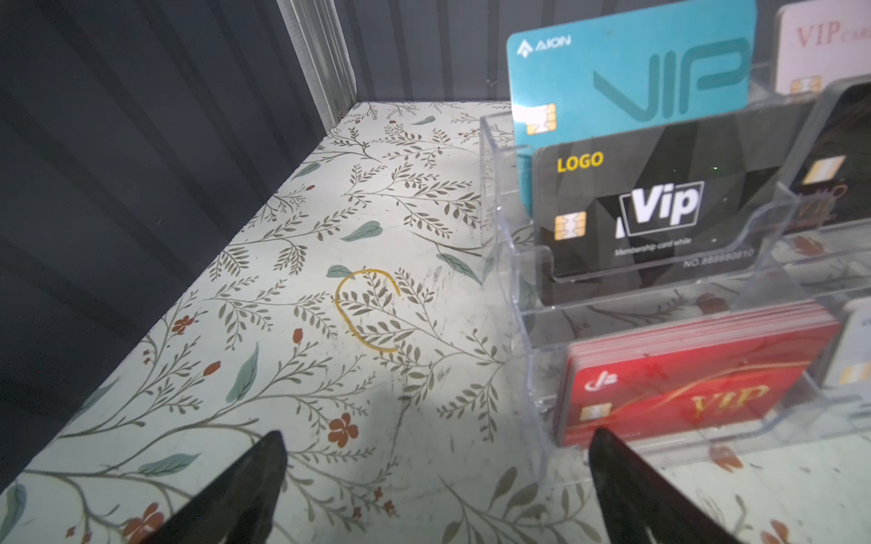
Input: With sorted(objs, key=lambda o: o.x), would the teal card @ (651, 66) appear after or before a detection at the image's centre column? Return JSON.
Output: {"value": "after"}
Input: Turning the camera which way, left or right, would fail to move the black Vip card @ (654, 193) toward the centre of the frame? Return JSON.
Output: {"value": "left"}
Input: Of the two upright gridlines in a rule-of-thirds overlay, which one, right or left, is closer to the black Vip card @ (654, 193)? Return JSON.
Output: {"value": "right"}
